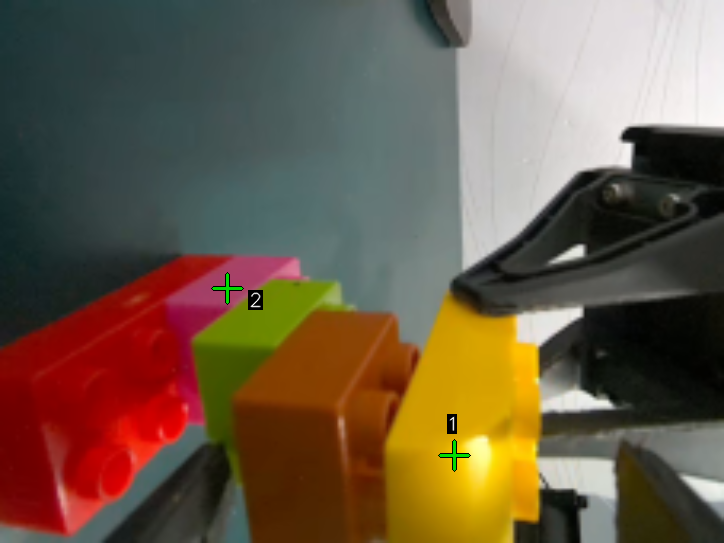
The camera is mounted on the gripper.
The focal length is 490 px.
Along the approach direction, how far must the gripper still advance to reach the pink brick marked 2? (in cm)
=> 3.2 centimeters
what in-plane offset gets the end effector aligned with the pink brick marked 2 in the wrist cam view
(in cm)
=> 4.8 centimeters left, then 1.8 centimeters up
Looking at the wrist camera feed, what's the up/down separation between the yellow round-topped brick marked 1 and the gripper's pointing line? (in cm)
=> 2.7 centimeters up
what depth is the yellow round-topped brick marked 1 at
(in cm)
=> 6.8 centimeters
